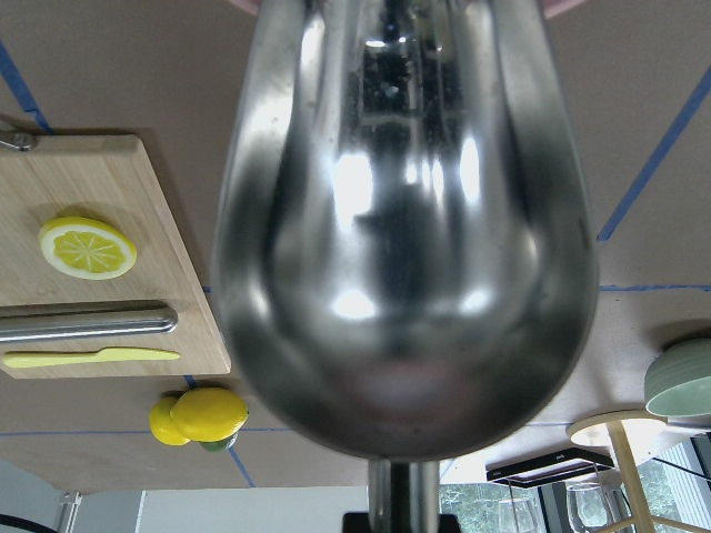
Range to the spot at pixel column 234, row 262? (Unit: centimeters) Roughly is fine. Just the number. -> 11
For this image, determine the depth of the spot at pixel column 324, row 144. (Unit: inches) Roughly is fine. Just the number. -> 4
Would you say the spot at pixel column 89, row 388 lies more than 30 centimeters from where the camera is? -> yep
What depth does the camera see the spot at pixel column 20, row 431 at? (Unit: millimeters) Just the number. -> 774
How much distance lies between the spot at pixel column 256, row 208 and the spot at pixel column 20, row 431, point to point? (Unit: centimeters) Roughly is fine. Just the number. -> 87
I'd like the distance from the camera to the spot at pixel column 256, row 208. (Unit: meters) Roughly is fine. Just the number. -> 0.11
